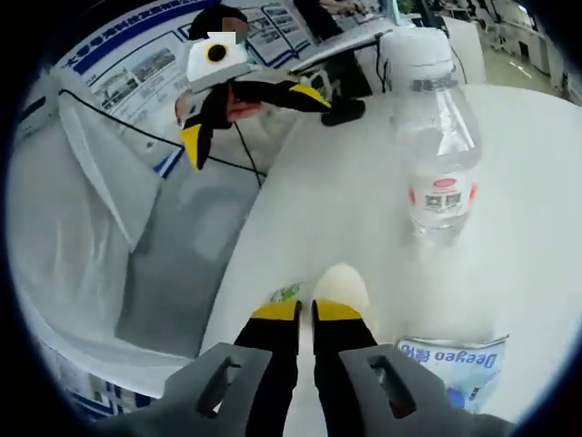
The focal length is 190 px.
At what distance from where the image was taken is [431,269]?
14.6 centimetres

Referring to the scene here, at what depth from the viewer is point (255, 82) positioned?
182 millimetres

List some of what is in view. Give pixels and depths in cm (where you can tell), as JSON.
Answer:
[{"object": "blue-printed wrapper", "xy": [452, 364]}, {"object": "small white packet", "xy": [343, 284]}, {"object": "water bottle", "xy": [435, 137]}, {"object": "white table", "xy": [318, 201], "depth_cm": 27.4}]

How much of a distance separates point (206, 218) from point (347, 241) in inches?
9.61

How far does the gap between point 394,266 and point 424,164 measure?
119mm

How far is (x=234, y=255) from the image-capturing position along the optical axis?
31.2cm

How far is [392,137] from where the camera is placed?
0.26 metres

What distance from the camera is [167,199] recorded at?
269 millimetres

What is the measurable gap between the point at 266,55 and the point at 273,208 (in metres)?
2.66

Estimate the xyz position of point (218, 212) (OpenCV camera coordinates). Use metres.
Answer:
(-0.152, -0.001, 0.331)

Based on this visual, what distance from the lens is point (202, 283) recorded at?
28.9 centimetres

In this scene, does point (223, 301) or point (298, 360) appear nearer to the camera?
point (298, 360)

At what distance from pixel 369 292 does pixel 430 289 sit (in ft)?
0.20

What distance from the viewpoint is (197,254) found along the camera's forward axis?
294 millimetres

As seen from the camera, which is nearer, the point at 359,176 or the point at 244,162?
the point at 359,176

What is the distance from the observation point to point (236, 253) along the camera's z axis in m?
0.31

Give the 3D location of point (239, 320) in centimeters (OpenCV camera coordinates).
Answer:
(-8.7, 15.2, 23.0)

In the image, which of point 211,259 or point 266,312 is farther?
point 211,259
